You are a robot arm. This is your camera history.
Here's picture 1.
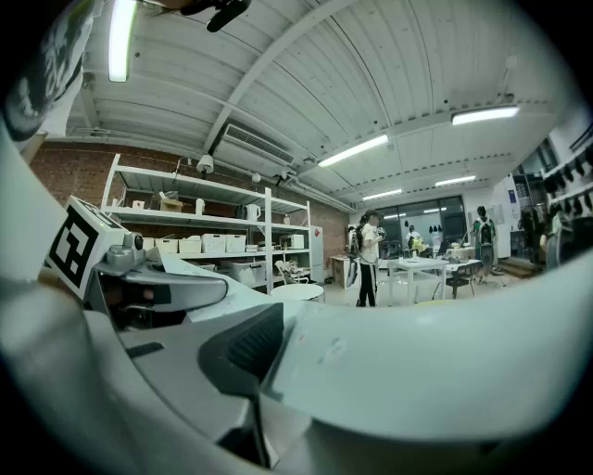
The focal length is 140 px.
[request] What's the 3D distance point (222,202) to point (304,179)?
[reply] 2.31 metres
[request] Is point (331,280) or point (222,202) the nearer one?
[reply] point (222,202)
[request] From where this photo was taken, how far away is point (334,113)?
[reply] 1.59 metres
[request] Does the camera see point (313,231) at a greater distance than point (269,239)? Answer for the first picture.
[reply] yes
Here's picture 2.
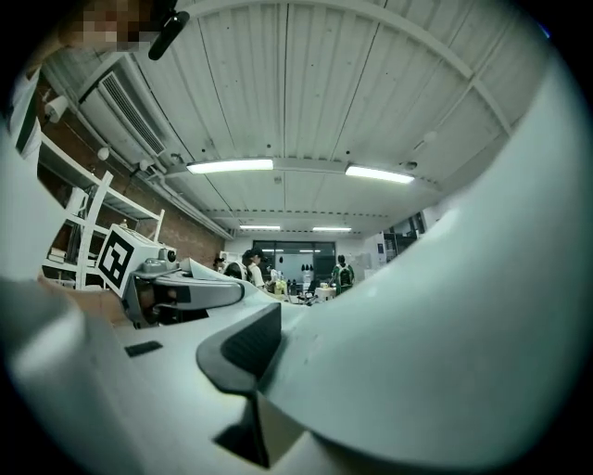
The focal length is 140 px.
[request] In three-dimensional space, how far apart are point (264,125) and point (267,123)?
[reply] 0.05 metres
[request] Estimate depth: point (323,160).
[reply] 2.05 metres
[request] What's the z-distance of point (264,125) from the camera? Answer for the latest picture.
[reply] 1.47 metres
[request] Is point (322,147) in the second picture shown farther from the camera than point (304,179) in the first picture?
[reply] no
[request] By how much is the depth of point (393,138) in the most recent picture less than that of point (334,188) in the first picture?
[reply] 2.82 metres
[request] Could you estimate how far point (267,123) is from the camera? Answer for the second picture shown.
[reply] 1.44 metres
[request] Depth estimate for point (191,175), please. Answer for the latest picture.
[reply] 2.22 metres
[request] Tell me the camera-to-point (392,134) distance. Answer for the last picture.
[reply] 1.44 metres
